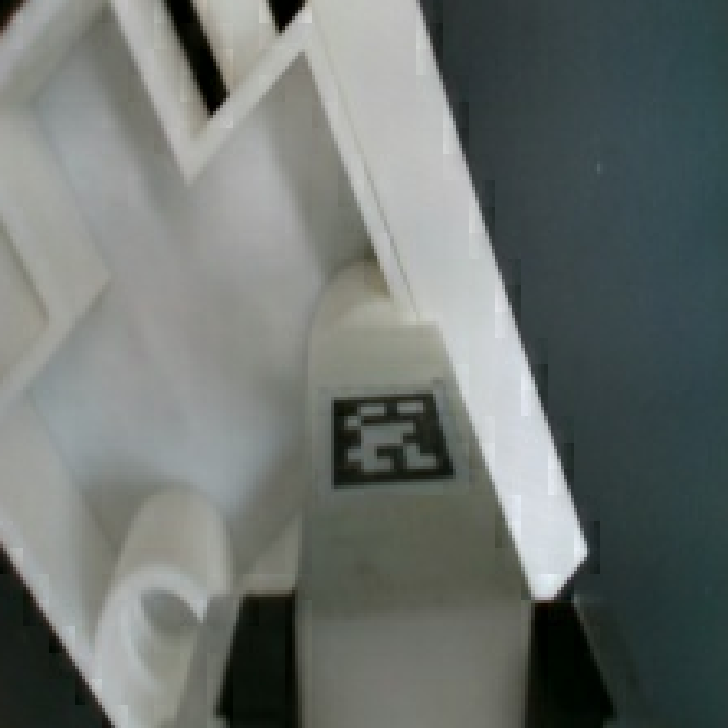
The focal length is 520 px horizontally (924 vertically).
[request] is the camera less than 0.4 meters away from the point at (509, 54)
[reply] yes
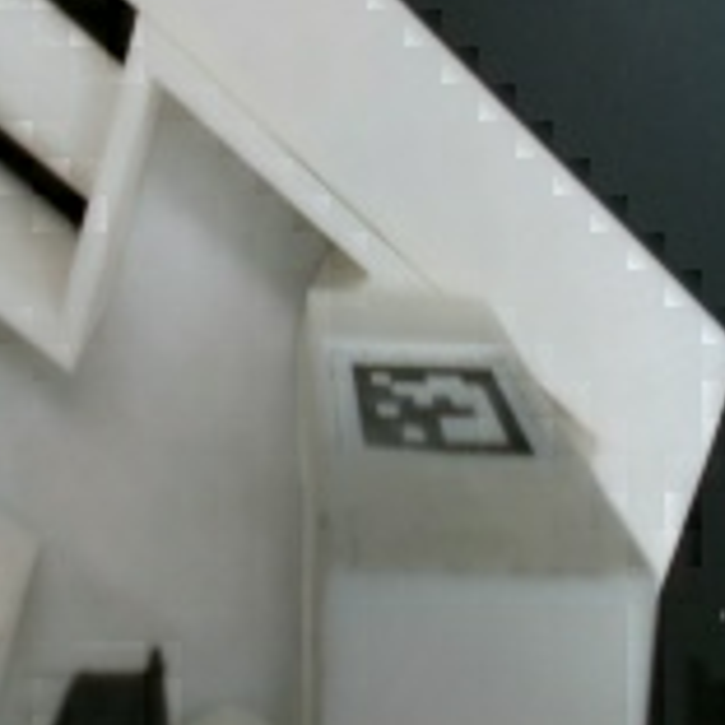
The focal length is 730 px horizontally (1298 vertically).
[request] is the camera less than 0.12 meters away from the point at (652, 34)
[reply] no
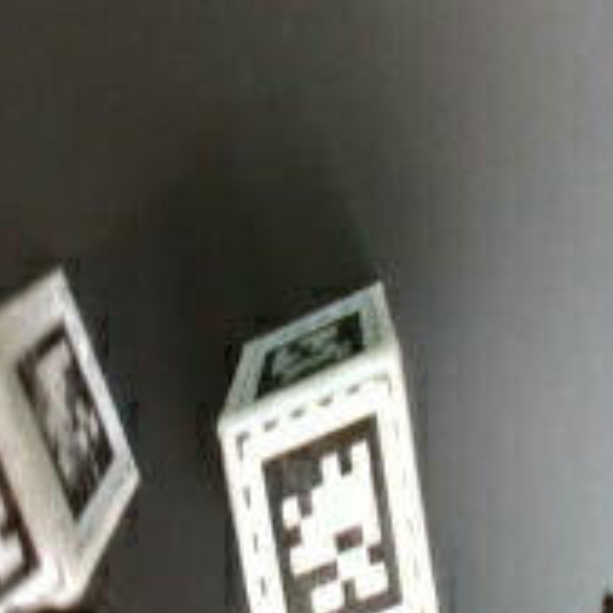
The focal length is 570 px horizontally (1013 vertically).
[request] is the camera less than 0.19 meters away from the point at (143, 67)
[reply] yes
